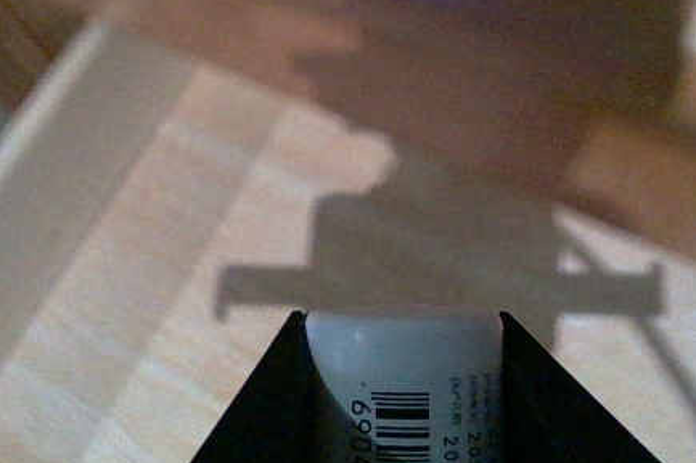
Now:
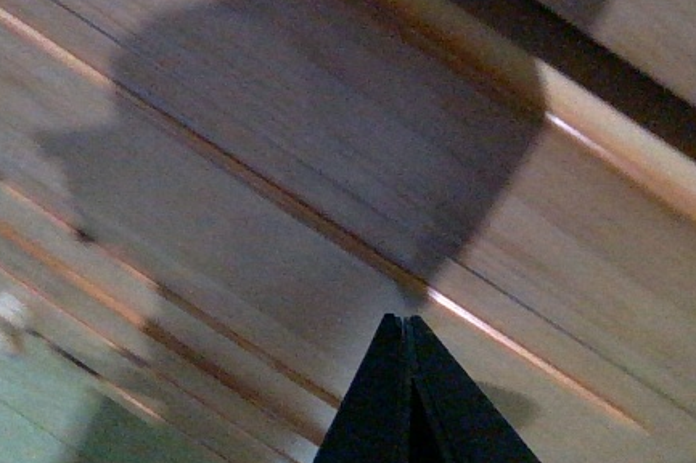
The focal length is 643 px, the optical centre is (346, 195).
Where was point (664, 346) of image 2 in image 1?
out of view
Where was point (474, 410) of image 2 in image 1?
on the gripper
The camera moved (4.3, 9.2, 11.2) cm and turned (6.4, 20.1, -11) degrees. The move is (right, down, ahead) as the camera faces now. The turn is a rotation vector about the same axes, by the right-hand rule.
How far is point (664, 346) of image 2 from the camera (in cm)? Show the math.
In image 1: out of view, so can't triangulate
Depth ~ 8.8 cm
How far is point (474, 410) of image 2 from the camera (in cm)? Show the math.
In image 1: it moves with the camera, so can't triangulate
Depth ~ 7.6 cm
